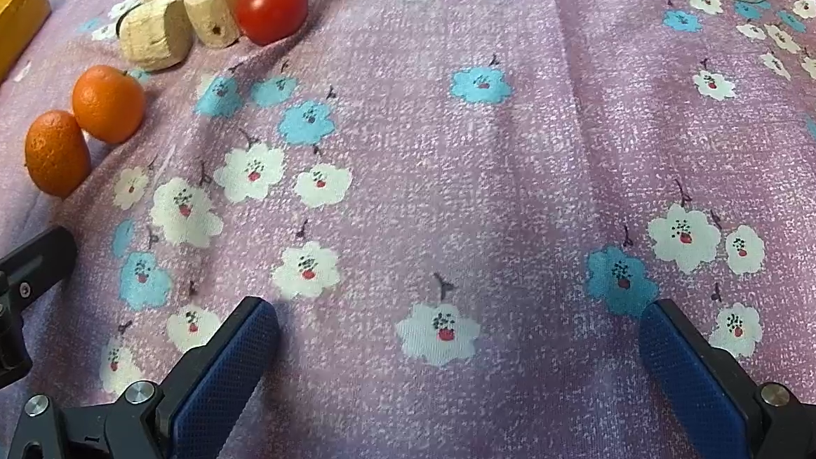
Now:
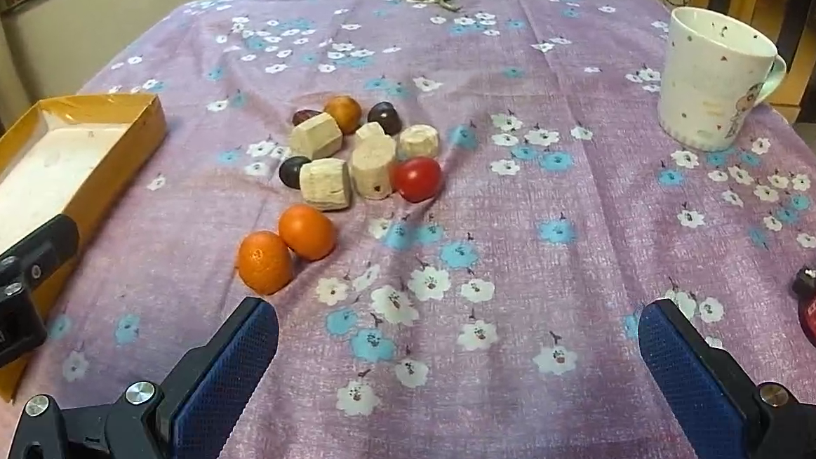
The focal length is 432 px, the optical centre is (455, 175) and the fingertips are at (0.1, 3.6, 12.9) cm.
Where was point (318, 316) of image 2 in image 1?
[108, 226]
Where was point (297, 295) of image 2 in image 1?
[92, 197]
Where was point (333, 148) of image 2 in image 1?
out of view
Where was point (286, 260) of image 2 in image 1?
[78, 147]
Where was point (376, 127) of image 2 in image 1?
out of view
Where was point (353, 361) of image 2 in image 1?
[117, 304]
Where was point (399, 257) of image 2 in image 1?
[208, 130]
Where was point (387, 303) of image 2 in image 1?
[170, 208]
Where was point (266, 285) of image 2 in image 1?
[53, 184]
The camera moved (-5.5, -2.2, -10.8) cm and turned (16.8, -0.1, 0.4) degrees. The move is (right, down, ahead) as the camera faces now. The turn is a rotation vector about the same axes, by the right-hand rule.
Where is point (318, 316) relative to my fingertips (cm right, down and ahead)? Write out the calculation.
Match in image 1: (108, 226)
Lens distortion: too large to triangulate
Depth: about 22.0 cm
Right of the camera: about -7.5 cm
Down from the camera: about 7.7 cm
From the fingertips = (right, down, depth) - fingertips = (-7.5, 7.7, 22.0) - (0.1, 3.6, 12.9) = (-7.6, 4.1, 9.1) cm
Between the fingers? no
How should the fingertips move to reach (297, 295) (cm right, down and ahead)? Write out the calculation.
Match in image 1: (92, 197)
Lens distortion: too large to triangulate
Depth: about 22.8 cm
Right of the camera: about -9.0 cm
Down from the camera: about 6.8 cm
From the fingertips = (right, down, depth) - fingertips = (-9.0, 6.8, 22.8) - (0.1, 3.6, 12.9) = (-9.1, 3.2, 9.9) cm
Between the fingers? no
